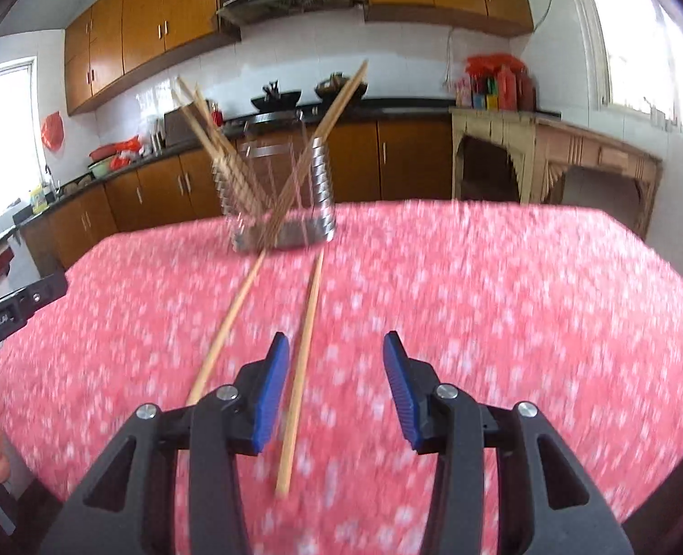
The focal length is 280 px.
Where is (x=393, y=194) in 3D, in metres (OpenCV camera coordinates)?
(0.287, -0.460, 1.482)

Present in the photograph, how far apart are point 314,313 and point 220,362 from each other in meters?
0.094

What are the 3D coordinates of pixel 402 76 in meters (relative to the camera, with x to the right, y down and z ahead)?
(0.429, -1.391, 1.534)

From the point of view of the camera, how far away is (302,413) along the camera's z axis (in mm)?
168

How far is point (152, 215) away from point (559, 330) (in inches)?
80.31

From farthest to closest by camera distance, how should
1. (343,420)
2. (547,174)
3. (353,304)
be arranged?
(547,174) > (353,304) > (343,420)

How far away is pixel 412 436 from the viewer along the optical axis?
0.069 metres

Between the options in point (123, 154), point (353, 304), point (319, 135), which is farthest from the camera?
point (123, 154)

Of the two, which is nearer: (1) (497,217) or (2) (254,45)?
(1) (497,217)

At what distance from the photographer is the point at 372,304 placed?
10.00 inches

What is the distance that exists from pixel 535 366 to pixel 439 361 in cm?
8.2

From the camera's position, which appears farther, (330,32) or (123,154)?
(123,154)

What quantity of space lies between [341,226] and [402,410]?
1.106ft

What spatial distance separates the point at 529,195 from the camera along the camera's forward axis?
650 mm

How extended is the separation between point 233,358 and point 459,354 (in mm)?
179

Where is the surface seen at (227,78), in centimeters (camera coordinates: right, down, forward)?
(-82.6, -144.6, 152.3)

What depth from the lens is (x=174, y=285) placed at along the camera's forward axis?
309 mm

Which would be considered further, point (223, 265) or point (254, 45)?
point (254, 45)

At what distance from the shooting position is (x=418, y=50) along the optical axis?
141.2cm

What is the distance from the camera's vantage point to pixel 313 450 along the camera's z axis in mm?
145

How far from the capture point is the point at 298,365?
199 millimetres

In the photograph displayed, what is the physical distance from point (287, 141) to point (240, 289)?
18.7cm

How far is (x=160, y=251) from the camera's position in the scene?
401 mm
